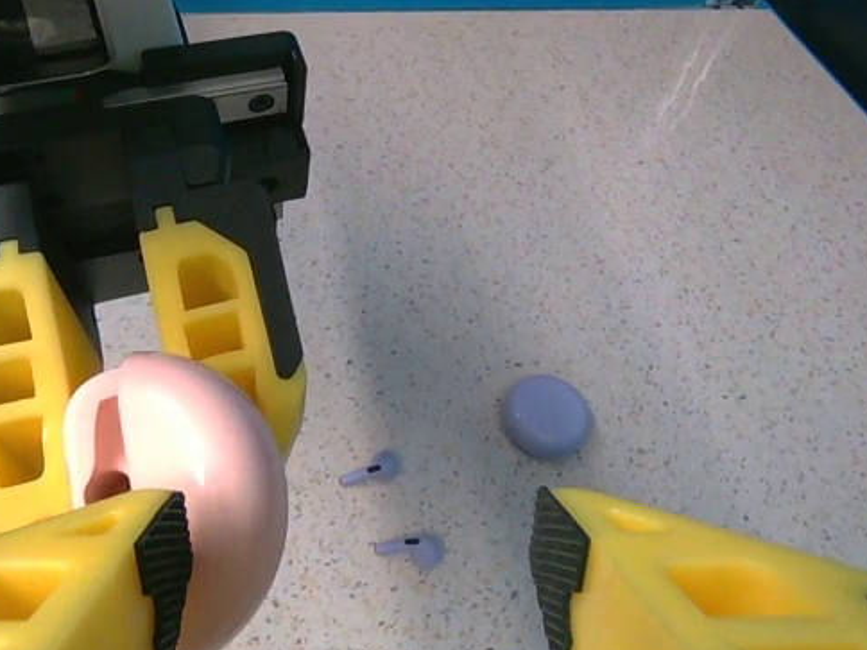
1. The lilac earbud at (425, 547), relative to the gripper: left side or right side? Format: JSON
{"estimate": "right"}
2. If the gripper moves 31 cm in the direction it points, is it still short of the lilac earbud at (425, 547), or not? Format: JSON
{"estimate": false}
